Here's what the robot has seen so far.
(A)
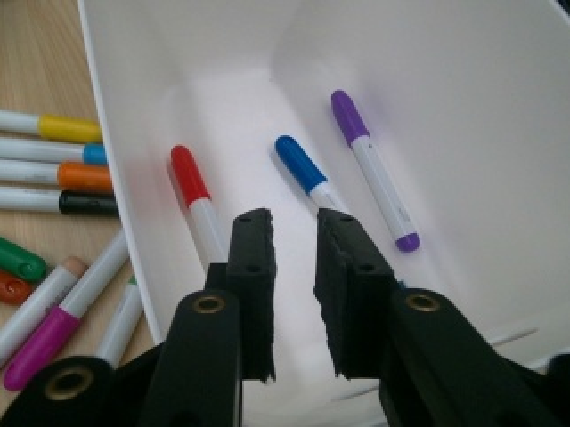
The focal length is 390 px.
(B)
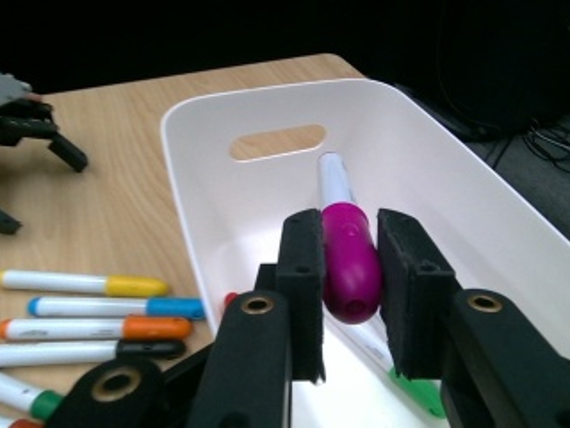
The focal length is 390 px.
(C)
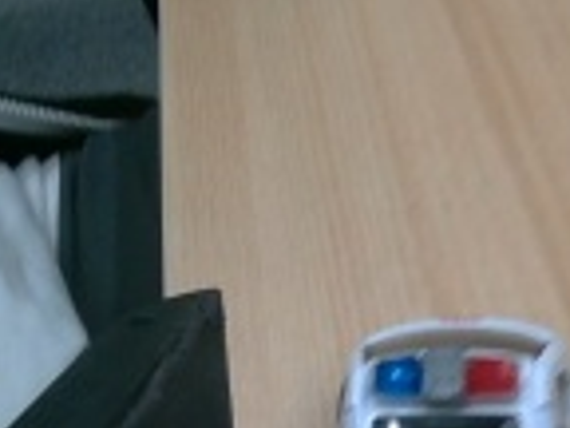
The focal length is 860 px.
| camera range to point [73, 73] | 1.378 meters |
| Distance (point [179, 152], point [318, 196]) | 0.041 meters |
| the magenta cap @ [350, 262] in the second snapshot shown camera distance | 0.092 meters |
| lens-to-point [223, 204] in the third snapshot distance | 0.211 meters |
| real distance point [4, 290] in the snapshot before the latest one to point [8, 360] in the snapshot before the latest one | 0.075 meters |
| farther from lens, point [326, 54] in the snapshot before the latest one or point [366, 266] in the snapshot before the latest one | point [326, 54] in the snapshot before the latest one |
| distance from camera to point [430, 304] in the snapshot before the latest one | 0.072 meters |
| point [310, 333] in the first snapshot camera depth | 0.240 meters |
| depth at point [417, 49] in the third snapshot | 0.237 meters |
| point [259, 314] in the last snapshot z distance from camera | 0.186 meters |
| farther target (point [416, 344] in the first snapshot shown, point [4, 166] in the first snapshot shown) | point [4, 166] in the first snapshot shown |
